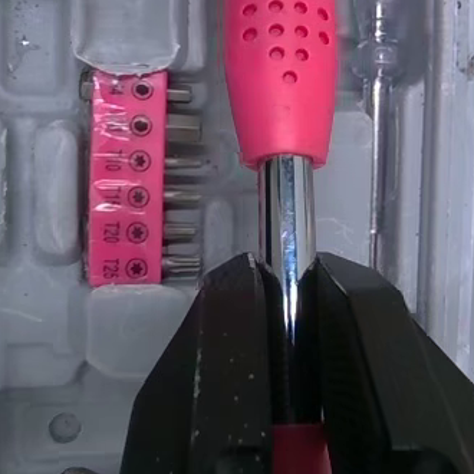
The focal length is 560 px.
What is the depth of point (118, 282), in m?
0.117
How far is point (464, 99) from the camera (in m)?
0.127
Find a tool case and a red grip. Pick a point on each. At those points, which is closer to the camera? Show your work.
Tool case: pixel (30, 358), depth: about 12.4 cm
Red grip: pixel (279, 28), depth: about 9.9 cm
Comparison: 9.9 < 12.4
Answer: red grip
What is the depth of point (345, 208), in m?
0.127
